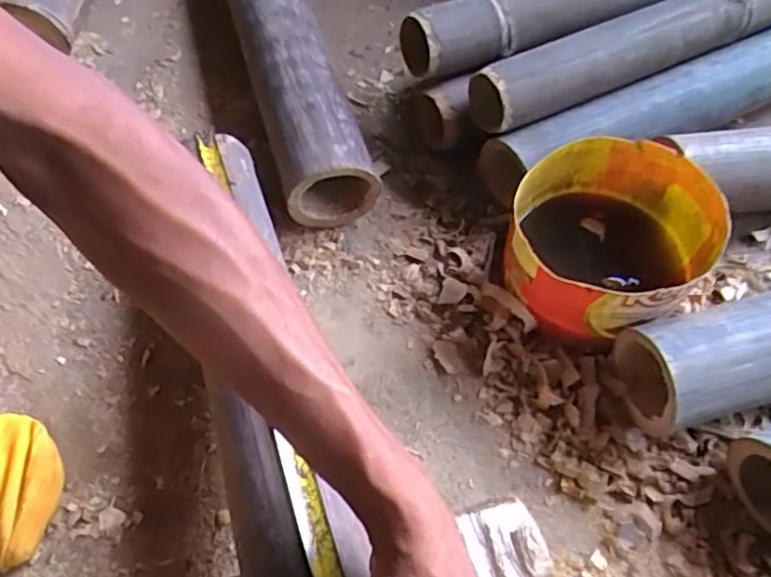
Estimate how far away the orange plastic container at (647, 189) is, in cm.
50.5
